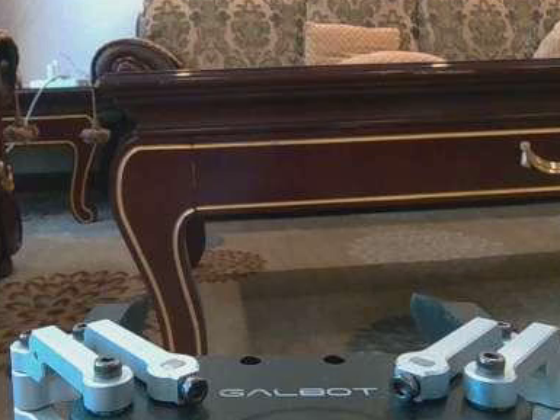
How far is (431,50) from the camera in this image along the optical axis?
2643mm

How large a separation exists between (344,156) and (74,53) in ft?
7.63

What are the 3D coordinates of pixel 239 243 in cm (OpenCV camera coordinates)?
(-13.1, 10.5, 182.9)

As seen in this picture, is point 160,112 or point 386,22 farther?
point 386,22

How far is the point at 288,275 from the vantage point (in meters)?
1.52

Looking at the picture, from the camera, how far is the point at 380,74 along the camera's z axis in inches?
31.72

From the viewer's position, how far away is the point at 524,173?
2.973 feet

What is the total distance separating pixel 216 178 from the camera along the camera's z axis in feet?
2.74

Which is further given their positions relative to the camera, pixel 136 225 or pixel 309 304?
pixel 309 304

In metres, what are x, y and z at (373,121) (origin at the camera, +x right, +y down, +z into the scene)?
(0.136, -0.131, 0.847)

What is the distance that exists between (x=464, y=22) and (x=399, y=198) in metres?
2.10

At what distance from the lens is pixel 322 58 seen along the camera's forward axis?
2.47 metres

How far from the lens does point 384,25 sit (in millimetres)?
2656

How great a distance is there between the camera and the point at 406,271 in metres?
1.53

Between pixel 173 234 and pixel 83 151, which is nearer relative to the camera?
pixel 173 234

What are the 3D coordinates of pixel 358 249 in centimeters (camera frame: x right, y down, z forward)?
(23.2, 11.5, 172.9)

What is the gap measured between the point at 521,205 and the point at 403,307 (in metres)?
1.17

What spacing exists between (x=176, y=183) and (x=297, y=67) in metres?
0.24

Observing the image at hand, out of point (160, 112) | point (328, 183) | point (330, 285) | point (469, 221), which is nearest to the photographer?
point (160, 112)

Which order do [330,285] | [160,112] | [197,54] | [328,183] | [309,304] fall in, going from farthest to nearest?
1. [197,54]
2. [330,285]
3. [309,304]
4. [328,183]
5. [160,112]

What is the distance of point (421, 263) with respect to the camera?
1.59 m

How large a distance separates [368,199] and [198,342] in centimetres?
33.9

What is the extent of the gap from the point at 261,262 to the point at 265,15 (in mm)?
1408
